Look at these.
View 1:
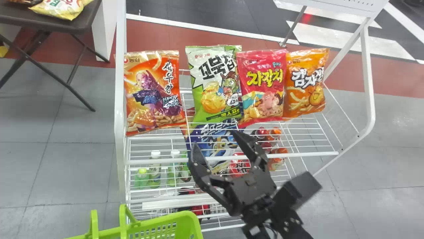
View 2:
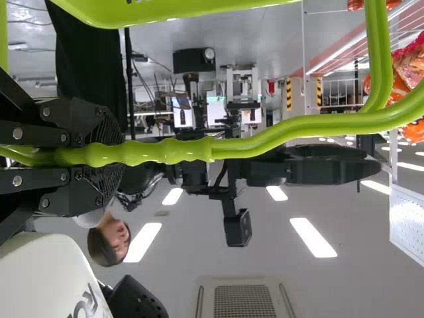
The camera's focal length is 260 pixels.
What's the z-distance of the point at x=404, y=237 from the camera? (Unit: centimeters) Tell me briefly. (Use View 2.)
Roughly 73.7 cm.
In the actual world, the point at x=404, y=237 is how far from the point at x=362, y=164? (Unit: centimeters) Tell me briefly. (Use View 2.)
They're about 64.2 cm apart.
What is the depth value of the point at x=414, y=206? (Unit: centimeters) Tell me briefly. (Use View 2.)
Somewhere near 68.9 cm.
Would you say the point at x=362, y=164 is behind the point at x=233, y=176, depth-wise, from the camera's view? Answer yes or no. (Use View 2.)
No
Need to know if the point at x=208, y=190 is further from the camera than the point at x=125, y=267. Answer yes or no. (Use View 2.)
No
